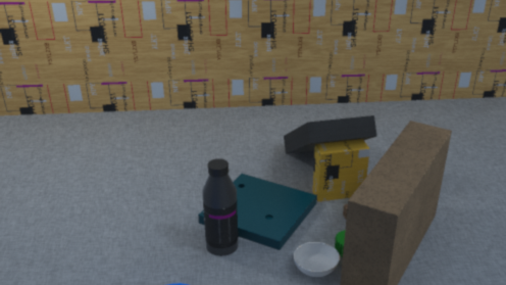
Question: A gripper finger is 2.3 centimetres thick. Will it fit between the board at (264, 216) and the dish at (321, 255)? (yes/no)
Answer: Yes

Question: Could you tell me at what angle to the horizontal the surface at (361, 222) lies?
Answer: 90°

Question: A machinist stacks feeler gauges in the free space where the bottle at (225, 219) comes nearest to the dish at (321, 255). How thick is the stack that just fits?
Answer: 9.3 centimetres

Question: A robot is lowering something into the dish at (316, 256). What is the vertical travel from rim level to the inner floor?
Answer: 1.6 centimetres

